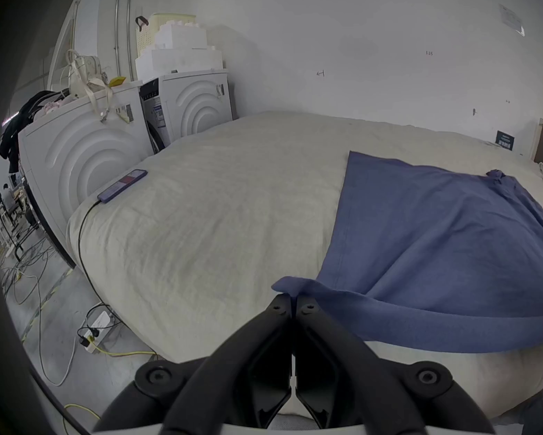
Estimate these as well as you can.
need distance point (439, 217) to point (446, 236)
[centimeters]

Approx. 4.4 centimeters

Checking: how far is point (200, 83) from point (222, 148) in centimeters?

Approx. 65.6 centimeters

What's the camera's distance to point (222, 148) in centimeters?

Approx. 58.4 centimeters

In this image, is point (170, 81) over 200 centimeters away from the camera?

No

Now find how far point (328, 305) is from point (170, 81). [centimeters]

Approx. 105.7 centimeters

Give the depth of point (328, 305) relative to the camera. [centimeters]

Approx. 12.7 centimeters

